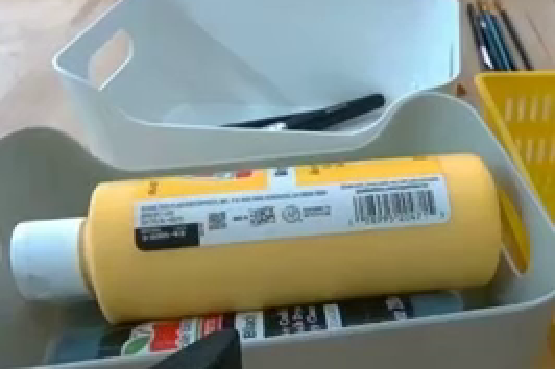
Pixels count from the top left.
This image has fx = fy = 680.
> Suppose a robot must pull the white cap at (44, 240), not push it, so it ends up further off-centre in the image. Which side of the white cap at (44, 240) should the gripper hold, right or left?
left
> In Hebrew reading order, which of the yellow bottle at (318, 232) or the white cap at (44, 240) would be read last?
the white cap
